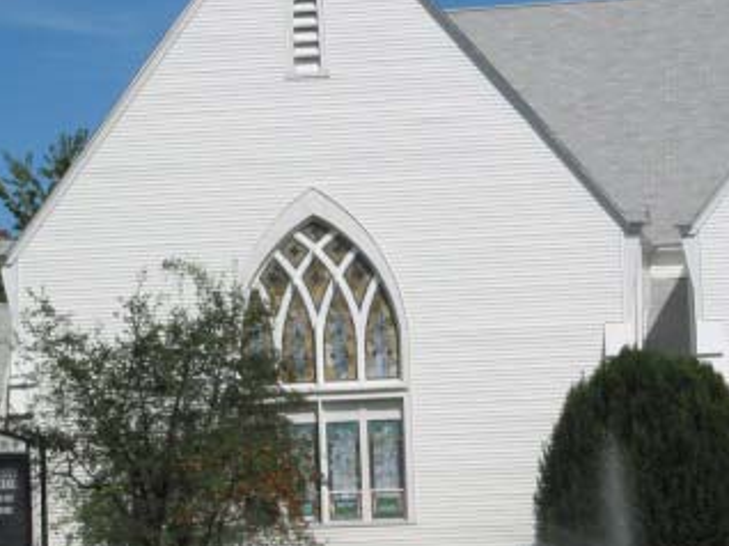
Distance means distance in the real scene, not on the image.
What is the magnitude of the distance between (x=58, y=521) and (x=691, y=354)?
1053cm

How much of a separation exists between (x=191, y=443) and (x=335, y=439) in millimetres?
3387

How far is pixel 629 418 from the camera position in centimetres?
2678

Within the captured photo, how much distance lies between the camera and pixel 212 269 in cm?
3077

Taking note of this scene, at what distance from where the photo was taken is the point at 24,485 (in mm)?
18597

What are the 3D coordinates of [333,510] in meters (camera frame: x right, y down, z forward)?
(-0.50, 3.87, 30.69)

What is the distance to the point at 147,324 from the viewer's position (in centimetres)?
2942

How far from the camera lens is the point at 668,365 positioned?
2699 centimetres

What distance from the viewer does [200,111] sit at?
3094cm

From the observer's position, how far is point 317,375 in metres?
30.8

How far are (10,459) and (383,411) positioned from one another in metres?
12.6

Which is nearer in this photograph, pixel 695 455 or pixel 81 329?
pixel 695 455

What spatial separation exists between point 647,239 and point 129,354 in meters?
9.38

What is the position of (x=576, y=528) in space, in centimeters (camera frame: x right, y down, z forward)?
(308, 372, 2723)

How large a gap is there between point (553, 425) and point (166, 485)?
20.0 feet

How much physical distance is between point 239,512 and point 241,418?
63.0 inches

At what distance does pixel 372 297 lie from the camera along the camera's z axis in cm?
3064

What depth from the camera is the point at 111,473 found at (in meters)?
28.6

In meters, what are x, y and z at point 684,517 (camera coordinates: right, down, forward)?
(4.50, 3.44, 26.28)
